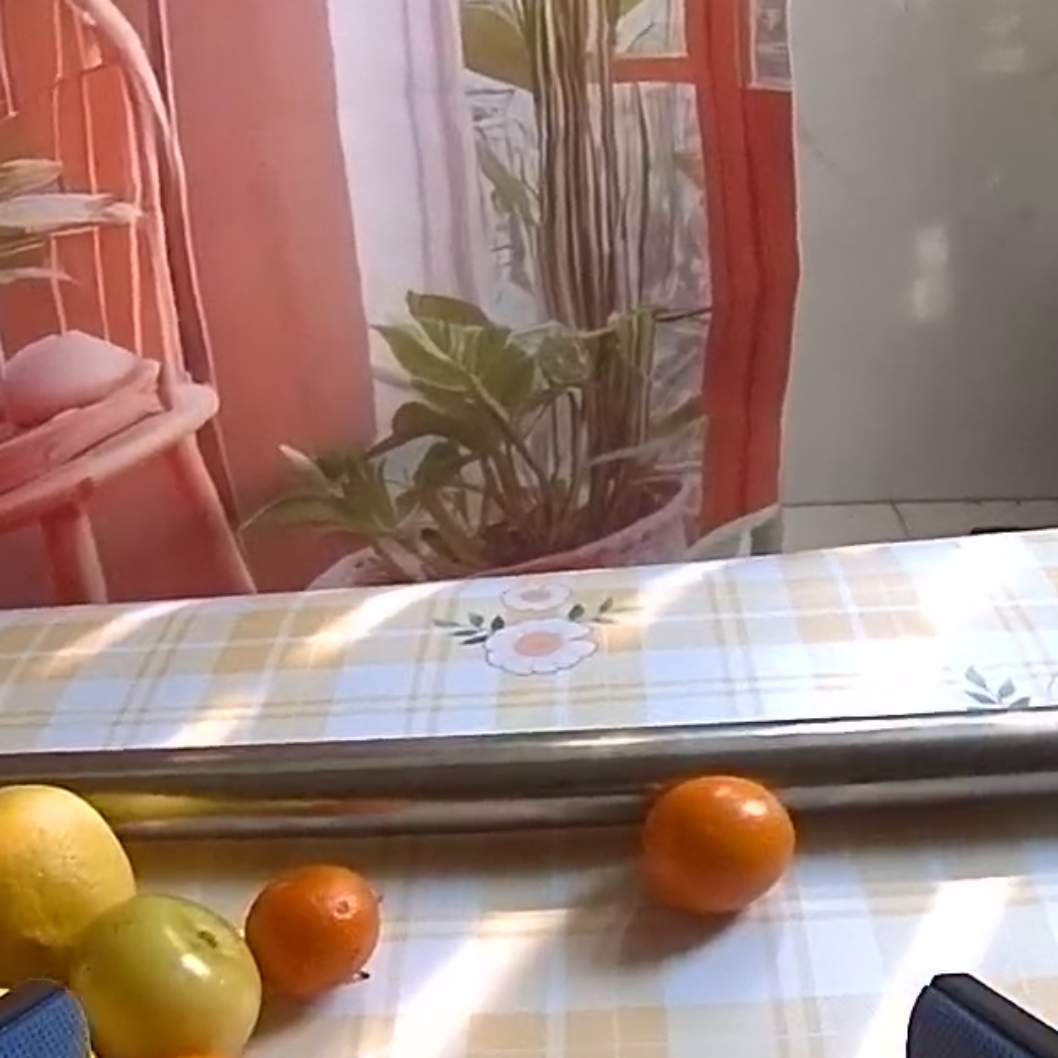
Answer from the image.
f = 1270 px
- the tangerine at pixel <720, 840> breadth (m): 0.04
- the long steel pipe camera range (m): 0.35
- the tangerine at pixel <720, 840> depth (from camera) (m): 0.32
